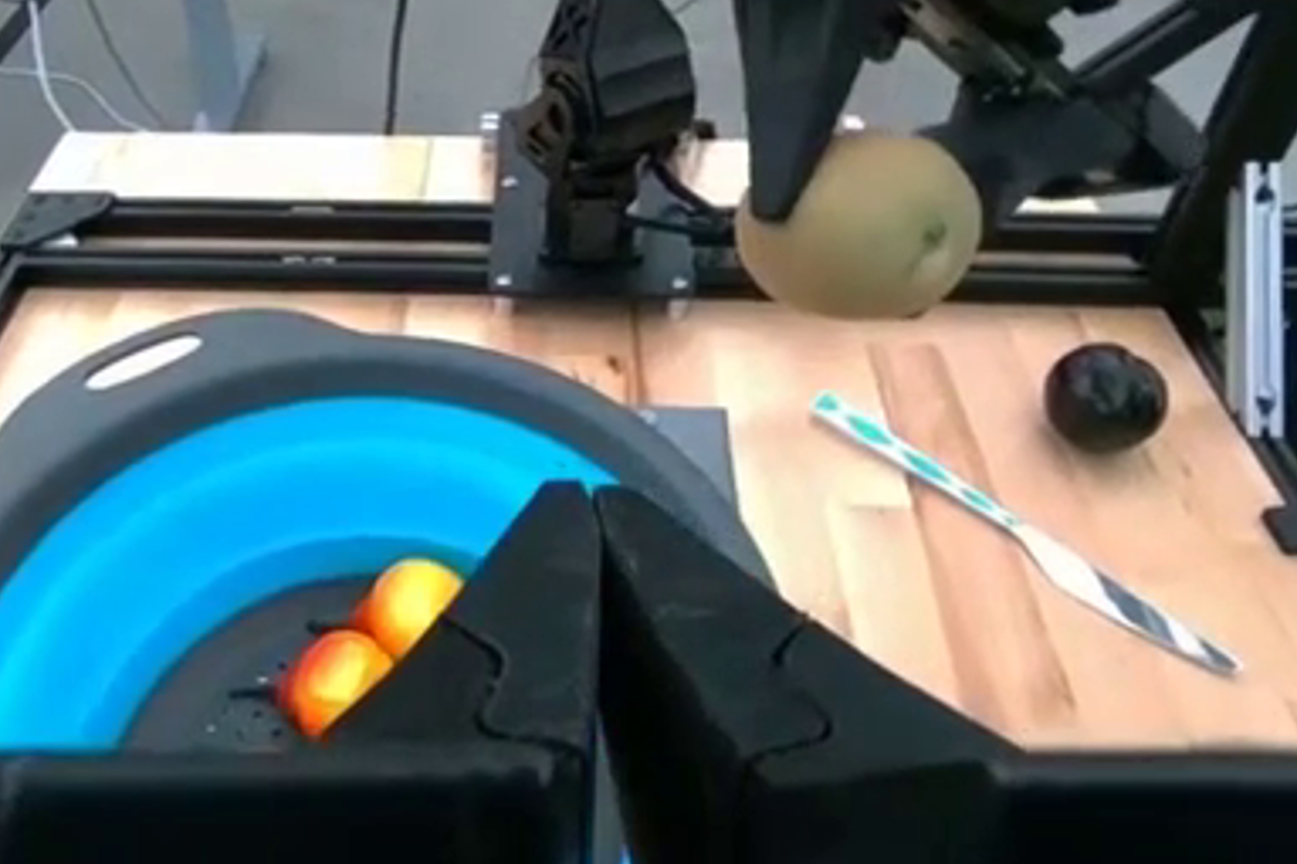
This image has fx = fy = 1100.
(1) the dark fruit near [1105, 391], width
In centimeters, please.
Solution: 5.7 centimeters.
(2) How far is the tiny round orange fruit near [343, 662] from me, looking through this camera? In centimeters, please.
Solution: 30.2 centimeters.
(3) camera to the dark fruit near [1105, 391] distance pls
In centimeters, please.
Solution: 56.5 centimeters.
